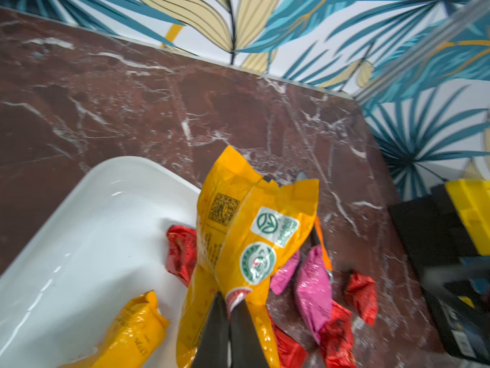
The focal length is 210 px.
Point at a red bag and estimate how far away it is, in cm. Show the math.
Position in the image: (180, 234)
Endpoints: (181, 279), (182, 225)
Size in pixels = √((182 − 181)² + (279 − 225)²) = 54 px
Actual size ≈ 6.7 cm
Distance from the camera = focal length × actual size / size in pixels = 210 × 6.7 / 54 = 26.1 cm
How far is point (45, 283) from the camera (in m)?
0.206
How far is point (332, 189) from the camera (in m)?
0.482
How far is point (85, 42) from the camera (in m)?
0.321
